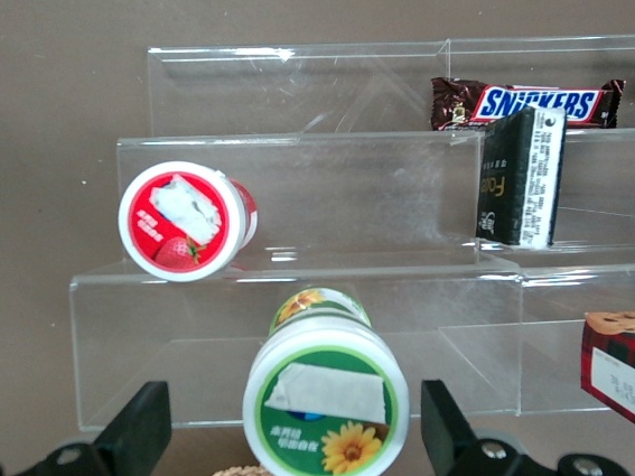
**Would you say pixel (89, 466) or pixel (48, 149) is farther from the camera? Tell me briefly.**
Pixel (48, 149) is further away.

**In this picture, how far from the camera is pixel (428, 297)? Tell me briefly.**
22.7 centimeters, roughly.

**How much distance separates the camera from pixel (327, 444)? Tell me briefly.**
About 13.5 centimeters from the camera.

**At what distance from the camera does pixel (466, 232) appear? Tell me briefly.**
Around 28.4 centimeters.

